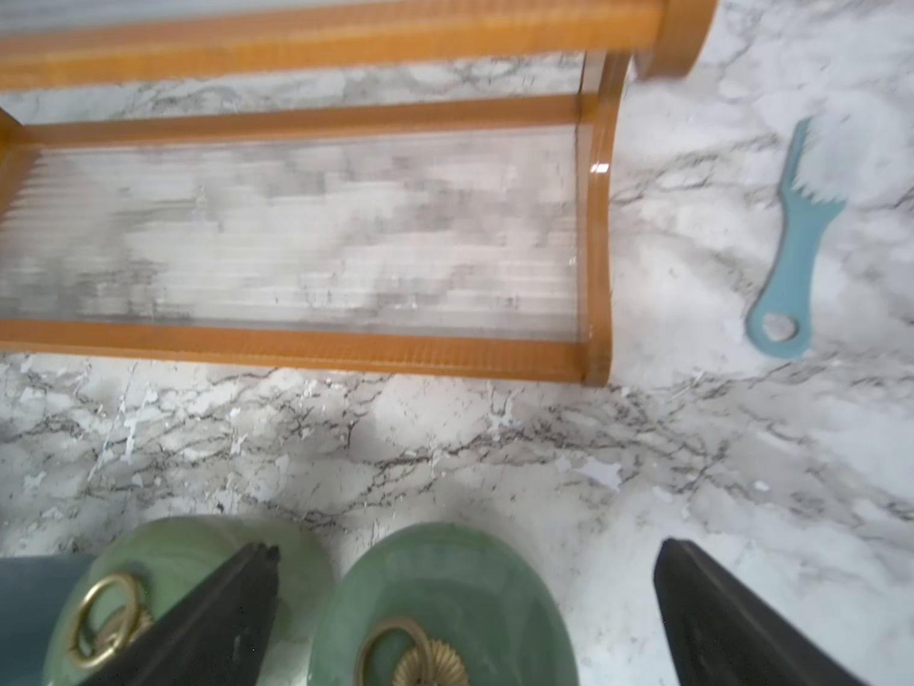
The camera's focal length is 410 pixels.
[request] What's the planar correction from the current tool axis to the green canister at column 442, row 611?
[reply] It's 0.9 cm left and 2.9 cm down.
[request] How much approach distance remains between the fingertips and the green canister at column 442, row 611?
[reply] That'd be 0.9 cm.
